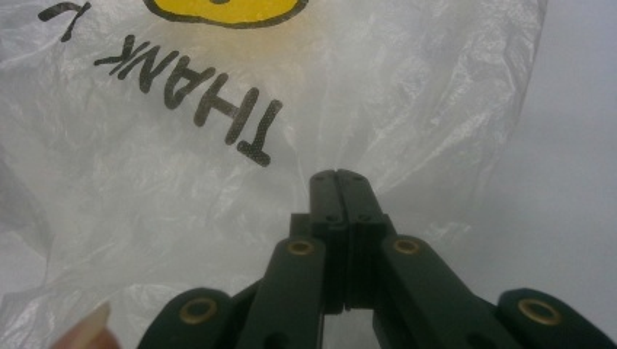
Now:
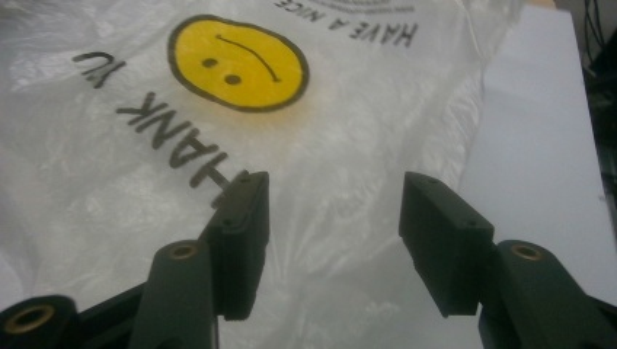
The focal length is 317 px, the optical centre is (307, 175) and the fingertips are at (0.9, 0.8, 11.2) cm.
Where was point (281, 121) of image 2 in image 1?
[288, 30]
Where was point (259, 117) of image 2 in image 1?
[260, 31]
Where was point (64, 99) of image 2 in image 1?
[38, 62]
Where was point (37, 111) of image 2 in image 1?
[17, 85]
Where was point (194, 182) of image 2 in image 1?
[199, 119]
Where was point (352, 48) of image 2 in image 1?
out of view
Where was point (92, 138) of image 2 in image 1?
[79, 100]
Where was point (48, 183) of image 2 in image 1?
[59, 159]
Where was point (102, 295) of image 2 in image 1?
[119, 265]
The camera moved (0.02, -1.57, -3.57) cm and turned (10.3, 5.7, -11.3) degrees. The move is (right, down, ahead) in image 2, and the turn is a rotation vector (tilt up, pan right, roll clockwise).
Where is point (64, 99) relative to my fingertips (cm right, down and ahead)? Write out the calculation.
Same point in image 1: (38, 62)
Lens distortion: small
Corrected for the turn = (38, 62) rotated by (-10.3, -5.7, 11.3) degrees = (22, 62)
Parallax in x = 22 - 64 = -42 px
Pixels from centre = 22 - 307 = -285 px
Depth = (focal length · move right - pixels from centre · move ahead) / parallax = (317 · 0.02 - (-285) · (-3.57)) / (-42) = (6.34 - 1017.45) / (-42) = -1011.11 / (-42) = 24.1 cm
Right of the camera ≈ -18.7 cm
Down from the camera ≈ -5.9 cm
Offset = (right, down, depth) - fingertips = (-18.7, -5.9, 24.1) - (0.9, 0.8, 11.2) = (-19.6, -6.7, 12.9) cm
Would the fingertips close on that exact spot? no
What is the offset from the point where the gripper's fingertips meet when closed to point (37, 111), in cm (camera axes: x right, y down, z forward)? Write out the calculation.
Same point in image 1: (17, 85)
Lens distortion: small
Corrected for the turn = (17, 85) rotated by (-10.3, -5.7, 11.3) degrees = (-9, 78)
Parallax in x = -9 - 37 = -46 px
Pixels from centre = -9 - 307 = -316 px
Depth = (focal length · move right - pixels from centre · move ahead) / parallax = (317 · 0.02 - (-316) · (-3.57)) / (-46) = (6.34 - 1128.12) / (-46) = -1121.78 / (-46) = 24.4 cm
Right of the camera ≈ -21.1 cm
Down from the camera ≈ -5.0 cm
Offset = (right, down, depth) - fingertips = (-21.1, -5.0, 24.4) - (0.9, 0.8, 11.2) = (-22.0, -5.8, 13.2) cm
Would the fingertips close on that exact spot? no
